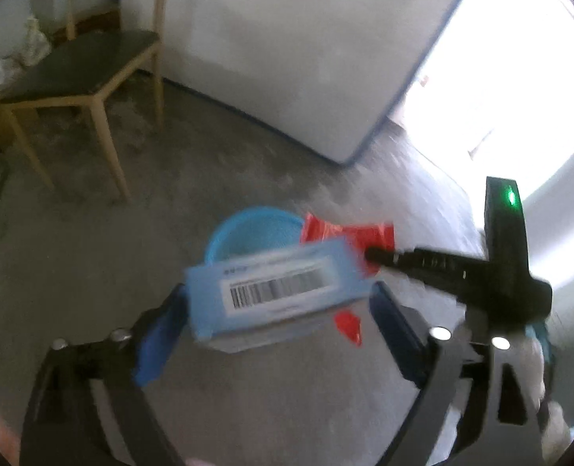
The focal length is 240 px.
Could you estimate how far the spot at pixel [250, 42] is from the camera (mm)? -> 659 millimeters
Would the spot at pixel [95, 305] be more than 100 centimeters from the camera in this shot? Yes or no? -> no
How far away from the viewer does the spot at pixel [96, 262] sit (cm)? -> 51.3 centimeters
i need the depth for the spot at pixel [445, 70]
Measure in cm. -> 196.1 centimeters
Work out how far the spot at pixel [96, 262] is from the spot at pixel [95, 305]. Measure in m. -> 0.122 meters
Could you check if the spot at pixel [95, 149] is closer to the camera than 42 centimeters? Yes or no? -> no
